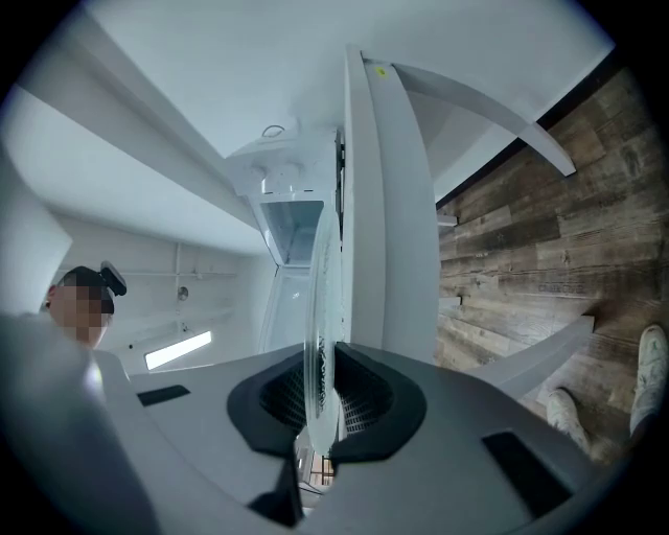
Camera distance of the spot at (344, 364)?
approx. 9.0 cm
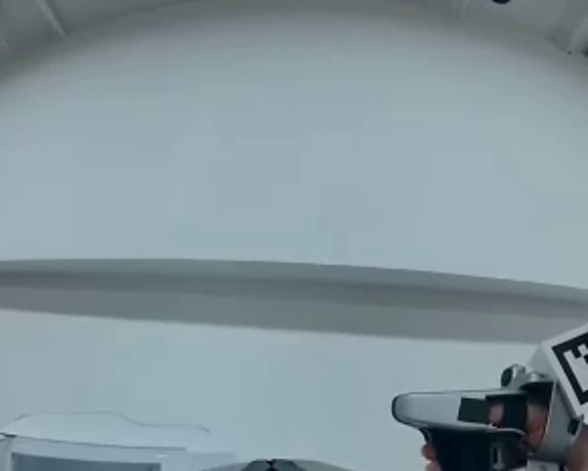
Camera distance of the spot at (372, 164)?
approx. 98.4 cm
